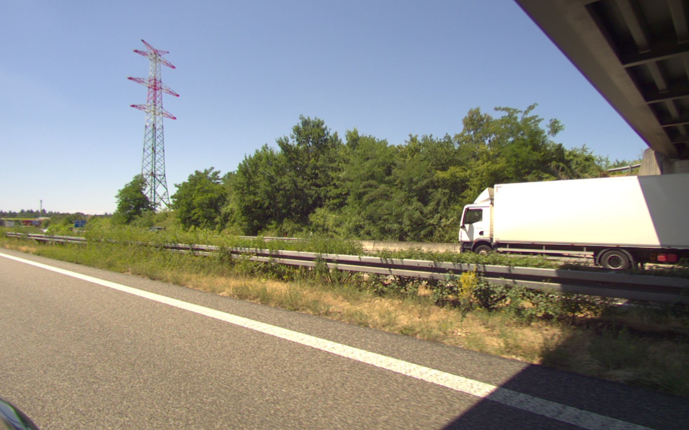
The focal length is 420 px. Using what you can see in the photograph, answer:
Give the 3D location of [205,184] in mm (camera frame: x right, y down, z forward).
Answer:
(-19314, -4121, 58420)

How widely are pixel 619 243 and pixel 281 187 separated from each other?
125 feet

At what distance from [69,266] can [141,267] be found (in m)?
5.03

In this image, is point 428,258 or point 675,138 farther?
point 675,138

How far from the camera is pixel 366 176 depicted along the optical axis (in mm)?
40276

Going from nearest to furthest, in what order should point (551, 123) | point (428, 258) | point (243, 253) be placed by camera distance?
point (428, 258) < point (243, 253) < point (551, 123)

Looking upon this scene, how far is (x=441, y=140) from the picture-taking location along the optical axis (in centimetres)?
3709

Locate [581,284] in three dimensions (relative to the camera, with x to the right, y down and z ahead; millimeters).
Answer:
(3144, 895, 5475)

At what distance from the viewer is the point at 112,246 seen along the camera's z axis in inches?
655

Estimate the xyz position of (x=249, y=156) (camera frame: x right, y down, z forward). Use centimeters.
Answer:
(-1165, -708, 5162)

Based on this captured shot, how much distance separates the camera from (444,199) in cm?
3289

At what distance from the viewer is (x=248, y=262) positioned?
1026 centimetres

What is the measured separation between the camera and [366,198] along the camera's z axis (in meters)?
35.8

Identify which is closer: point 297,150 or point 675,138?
point 675,138

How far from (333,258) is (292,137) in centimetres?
4091

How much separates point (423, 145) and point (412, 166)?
412 centimetres

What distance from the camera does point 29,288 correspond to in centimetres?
968

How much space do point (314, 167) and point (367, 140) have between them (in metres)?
7.03

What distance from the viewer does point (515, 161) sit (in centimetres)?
3081

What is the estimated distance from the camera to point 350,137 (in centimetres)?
4116

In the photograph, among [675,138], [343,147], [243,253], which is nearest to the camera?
[243,253]

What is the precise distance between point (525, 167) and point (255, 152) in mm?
33796

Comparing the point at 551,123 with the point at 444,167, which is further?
the point at 444,167
